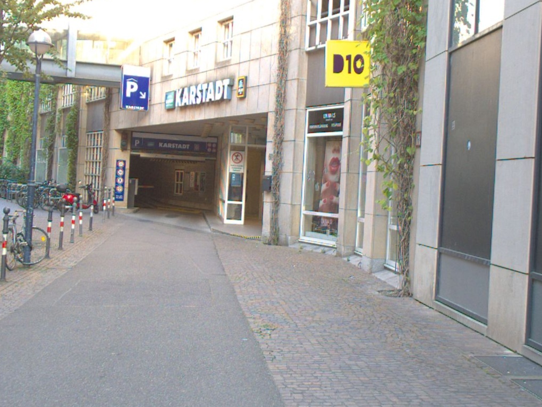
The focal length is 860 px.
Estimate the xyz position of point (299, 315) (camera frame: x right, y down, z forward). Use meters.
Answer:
(0.33, 1.23, 10.02)

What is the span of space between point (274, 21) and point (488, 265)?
47.0 feet

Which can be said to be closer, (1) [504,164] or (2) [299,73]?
(1) [504,164]

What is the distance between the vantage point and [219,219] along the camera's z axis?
29.7 m

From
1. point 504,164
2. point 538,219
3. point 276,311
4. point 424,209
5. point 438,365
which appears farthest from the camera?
point 424,209

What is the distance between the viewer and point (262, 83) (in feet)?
75.3

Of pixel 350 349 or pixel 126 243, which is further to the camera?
pixel 126 243

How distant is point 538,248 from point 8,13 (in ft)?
45.9

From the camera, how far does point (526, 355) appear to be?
26.0 ft

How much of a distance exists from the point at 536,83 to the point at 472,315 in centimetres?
277

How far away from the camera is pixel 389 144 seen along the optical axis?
15.5m

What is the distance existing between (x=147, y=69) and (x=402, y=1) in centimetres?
1943

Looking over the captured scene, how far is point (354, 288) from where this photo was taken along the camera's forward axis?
42.5 feet

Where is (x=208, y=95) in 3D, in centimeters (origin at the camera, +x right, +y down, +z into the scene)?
(-190, -311, 2585)

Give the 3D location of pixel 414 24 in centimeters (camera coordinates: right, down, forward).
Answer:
(206, -246, 1241)

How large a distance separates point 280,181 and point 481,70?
1212cm

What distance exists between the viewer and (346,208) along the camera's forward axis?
60.9 ft

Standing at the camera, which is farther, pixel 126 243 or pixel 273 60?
pixel 273 60

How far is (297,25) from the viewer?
21.3 meters

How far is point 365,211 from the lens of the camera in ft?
60.7

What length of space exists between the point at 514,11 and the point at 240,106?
15.9 meters

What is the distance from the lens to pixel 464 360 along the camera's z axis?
7.59 metres

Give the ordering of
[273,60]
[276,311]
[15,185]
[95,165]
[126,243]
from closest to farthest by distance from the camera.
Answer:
[276,311] < [126,243] < [273,60] < [95,165] < [15,185]
